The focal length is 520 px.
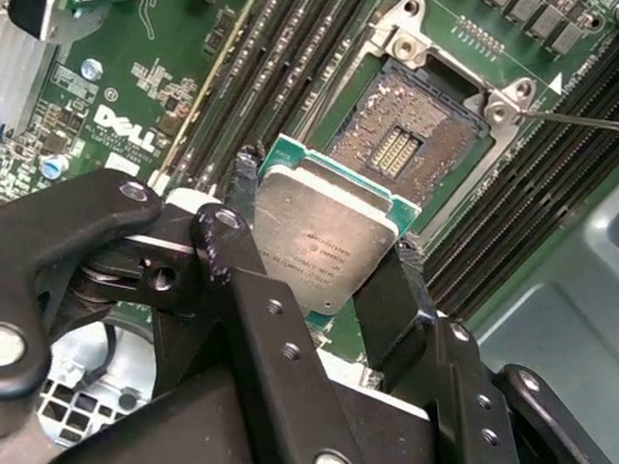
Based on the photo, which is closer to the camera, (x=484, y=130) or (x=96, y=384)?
(x=484, y=130)

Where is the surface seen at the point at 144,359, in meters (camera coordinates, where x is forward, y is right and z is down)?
(0.280, -0.092, 0.072)

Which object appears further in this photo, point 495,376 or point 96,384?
point 96,384

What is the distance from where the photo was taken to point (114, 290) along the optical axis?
3.93 inches

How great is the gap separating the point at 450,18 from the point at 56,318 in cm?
17.2

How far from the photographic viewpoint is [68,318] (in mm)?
96

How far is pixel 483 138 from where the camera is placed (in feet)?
0.712

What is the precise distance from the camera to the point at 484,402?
9.8cm

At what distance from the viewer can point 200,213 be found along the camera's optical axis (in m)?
0.111

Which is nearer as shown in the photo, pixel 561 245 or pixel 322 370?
pixel 322 370

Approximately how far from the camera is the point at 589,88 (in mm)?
208

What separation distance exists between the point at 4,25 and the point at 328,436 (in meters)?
0.189

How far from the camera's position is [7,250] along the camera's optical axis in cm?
7.2

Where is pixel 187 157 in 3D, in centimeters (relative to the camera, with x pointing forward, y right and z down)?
(21.1, -5.1, -3.1)

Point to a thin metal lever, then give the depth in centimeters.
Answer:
(607, 123), 16.7 centimeters

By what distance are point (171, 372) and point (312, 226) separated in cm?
6.1

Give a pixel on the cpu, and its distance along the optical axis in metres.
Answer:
(328,239), 0.146 metres

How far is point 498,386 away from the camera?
115mm
